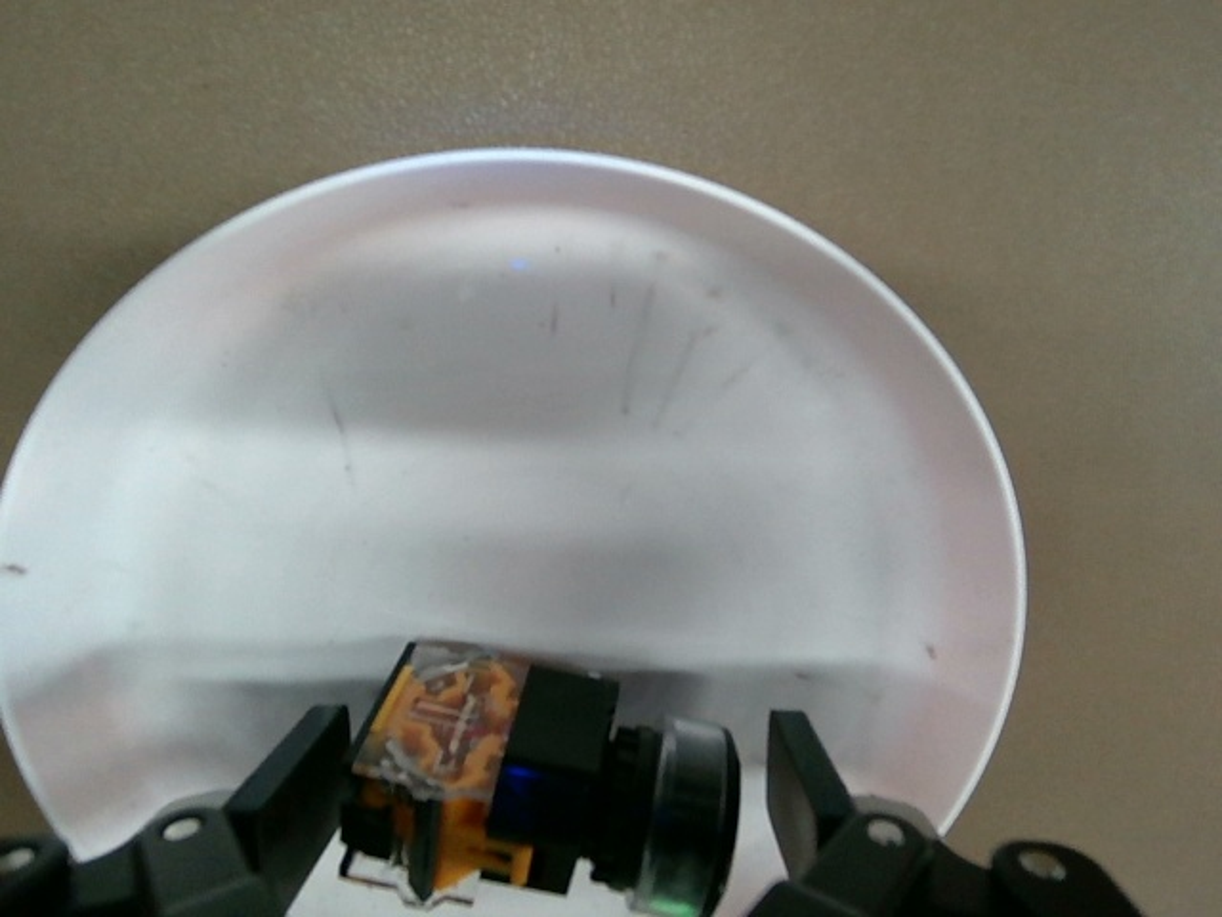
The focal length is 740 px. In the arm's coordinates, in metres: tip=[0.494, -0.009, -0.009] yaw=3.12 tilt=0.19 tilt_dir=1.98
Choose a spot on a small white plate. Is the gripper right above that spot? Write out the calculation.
Small white plate: pixel (566, 405)
Spot straight below the gripper: (566, 731)
Gap right in the image ≈ 0.002 m
Gap up in the image ≈ 0.075 m
Image right, in the arm's axes = (cos(yaw), sin(yaw)) = (cos(3.12), sin(3.12)) = (-1.000, 0.022)
Image up, in the arm's axes = (-sin(yaw), cos(yaw)) = (-0.022, -1.000)
Move = gap right · image right + gap up · image up = 0.002 · (-1.000, 0.022) + 0.075 · (-0.022, -1.000) = (-0.004, -0.075) m
Target = tip + move = (0.494, -0.009) + (-0.004, -0.075) = (0.490, -0.084) m
Length of the move = √((-0.004)² + (-0.075)²) = 0.075 m
Lined up (within 0.02 m)? 0.075 ≥ 0.02, so no
